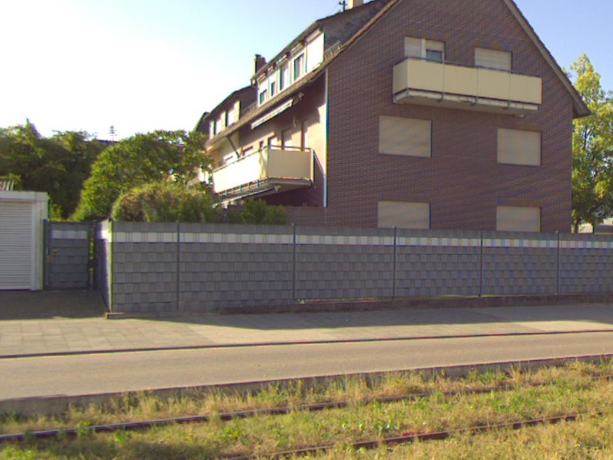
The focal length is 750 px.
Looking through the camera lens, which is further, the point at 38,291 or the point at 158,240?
the point at 38,291

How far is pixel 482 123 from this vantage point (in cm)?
2625

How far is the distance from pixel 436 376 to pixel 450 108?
18598mm

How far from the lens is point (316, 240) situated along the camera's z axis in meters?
17.6

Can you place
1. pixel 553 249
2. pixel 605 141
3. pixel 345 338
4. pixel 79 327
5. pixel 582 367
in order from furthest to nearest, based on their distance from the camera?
pixel 605 141, pixel 553 249, pixel 79 327, pixel 345 338, pixel 582 367

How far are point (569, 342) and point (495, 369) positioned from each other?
139 inches

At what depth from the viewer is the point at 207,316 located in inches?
614

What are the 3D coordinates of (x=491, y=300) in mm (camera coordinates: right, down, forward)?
(4793, 1758, 19050)

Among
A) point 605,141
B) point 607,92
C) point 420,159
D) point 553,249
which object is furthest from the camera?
point 607,92

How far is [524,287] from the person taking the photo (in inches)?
772

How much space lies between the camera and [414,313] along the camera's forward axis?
16.5m

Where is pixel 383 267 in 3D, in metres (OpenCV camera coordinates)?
(1.87, 0.87, 18.14)

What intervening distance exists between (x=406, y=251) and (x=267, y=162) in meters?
8.36

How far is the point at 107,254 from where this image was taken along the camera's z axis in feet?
52.9

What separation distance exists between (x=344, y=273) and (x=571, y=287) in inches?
268

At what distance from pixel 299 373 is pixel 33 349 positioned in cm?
508

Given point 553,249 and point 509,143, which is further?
point 509,143

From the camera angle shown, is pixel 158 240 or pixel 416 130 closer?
pixel 158 240

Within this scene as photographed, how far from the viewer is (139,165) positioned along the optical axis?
119ft

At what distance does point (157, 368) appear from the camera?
9804 mm

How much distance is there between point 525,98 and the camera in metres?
25.4

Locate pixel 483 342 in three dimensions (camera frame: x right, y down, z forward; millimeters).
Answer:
(2952, 1804, 12282)

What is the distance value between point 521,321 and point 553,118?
1412cm
